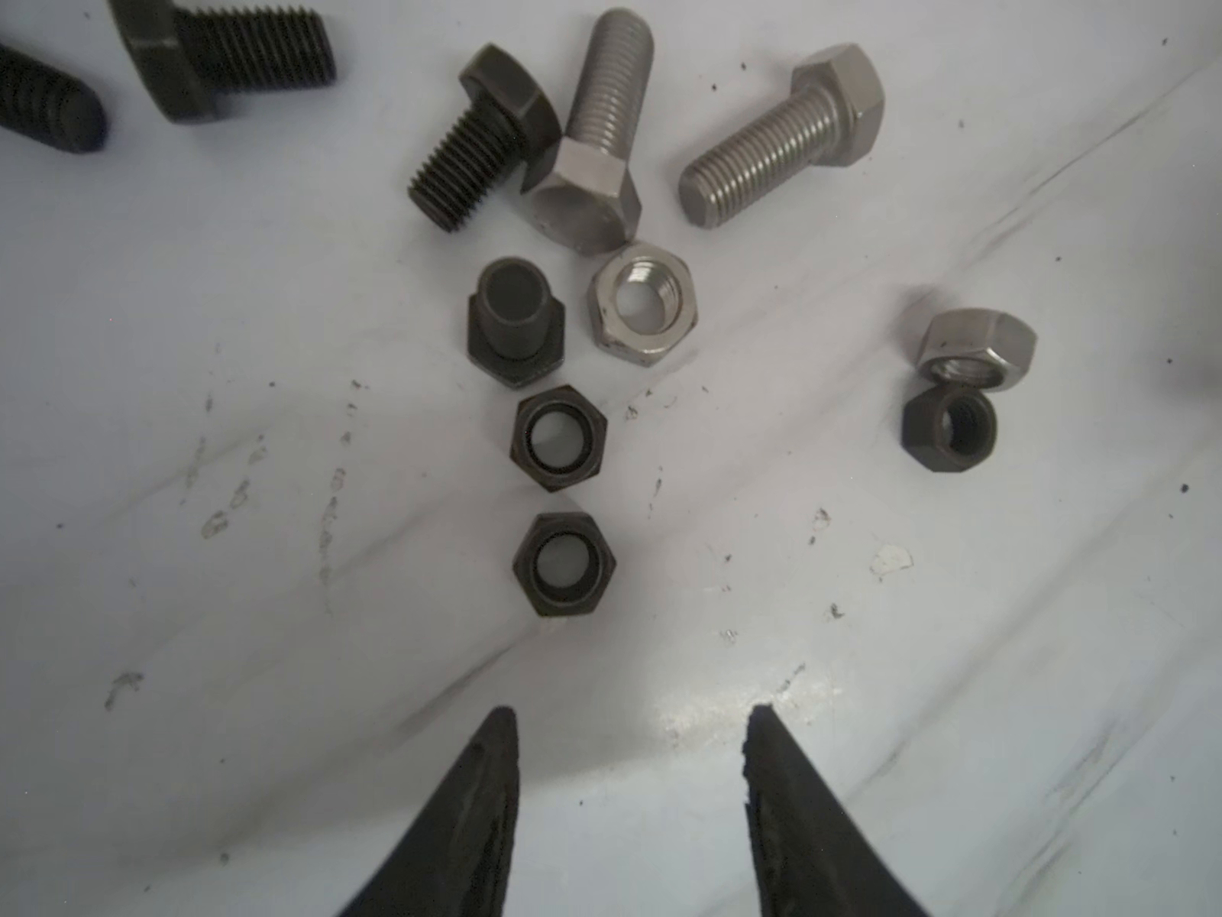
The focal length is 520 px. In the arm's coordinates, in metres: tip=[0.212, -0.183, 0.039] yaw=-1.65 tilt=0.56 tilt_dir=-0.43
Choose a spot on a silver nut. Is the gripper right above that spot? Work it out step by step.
Silver nut: pixel (642, 306)
Going straight down, the gripper lands at: (600, 675)
Error right in the image ≈ 0.010 m
Error up in the image ≈ 0.086 m
Image right, in the arm's axes = (cos(yaw), sin(yaw)) = (cos(-1.65), sin(-1.65)) = (-0.079, -0.997)
Image up, in the arm's axes = (-sin(yaw), cos(yaw)) = (0.997, -0.079)
Move = error right × image right + error up × image up = 0.010 × (-0.079, -0.997) + 0.086 × (0.997, -0.079) = (0.085, -0.017) m
New position = tip + move = (0.212, -0.183) + (0.085, -0.017) = (0.297, -0.200) m
Length of the move = √(0.085² + (-0.017)²) = 0.087 m
Lined up (within 0.02 m)? 0.087 ≥ 0.02, so no
